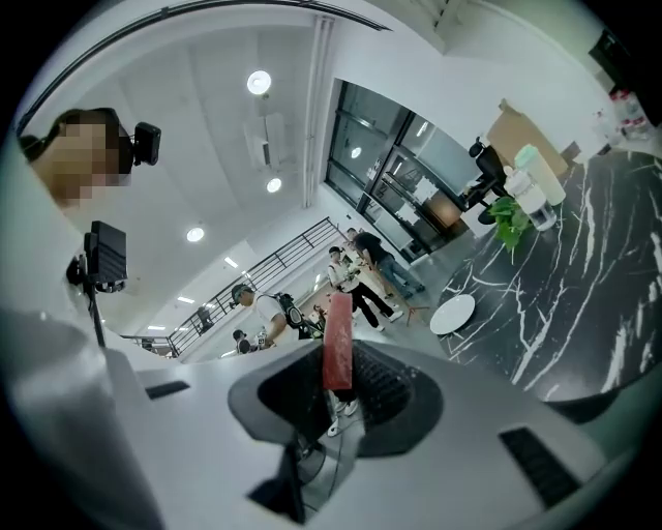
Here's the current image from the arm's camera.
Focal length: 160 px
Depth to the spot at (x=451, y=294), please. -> ~0.5 meters
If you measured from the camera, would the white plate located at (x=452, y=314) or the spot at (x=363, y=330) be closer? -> the white plate located at (x=452, y=314)
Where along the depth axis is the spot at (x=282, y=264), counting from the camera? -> ~5.3 meters
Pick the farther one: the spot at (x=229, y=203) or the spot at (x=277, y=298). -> the spot at (x=229, y=203)
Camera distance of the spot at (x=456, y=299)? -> ~0.4 meters
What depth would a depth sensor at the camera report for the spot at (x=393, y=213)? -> ~4.4 meters
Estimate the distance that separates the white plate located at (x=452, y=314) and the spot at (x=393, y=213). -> ~4.5 meters
